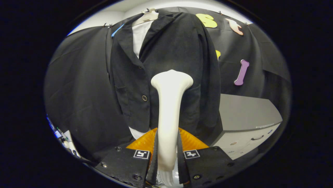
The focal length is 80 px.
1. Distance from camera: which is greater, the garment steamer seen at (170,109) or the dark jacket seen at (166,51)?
the dark jacket
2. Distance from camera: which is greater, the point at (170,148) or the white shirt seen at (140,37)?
the white shirt seen at (140,37)
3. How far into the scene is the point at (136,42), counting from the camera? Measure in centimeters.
23.2cm
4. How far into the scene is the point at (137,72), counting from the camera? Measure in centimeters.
26.1cm
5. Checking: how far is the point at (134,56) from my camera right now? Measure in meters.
0.242m
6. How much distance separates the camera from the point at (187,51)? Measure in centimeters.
20.3cm
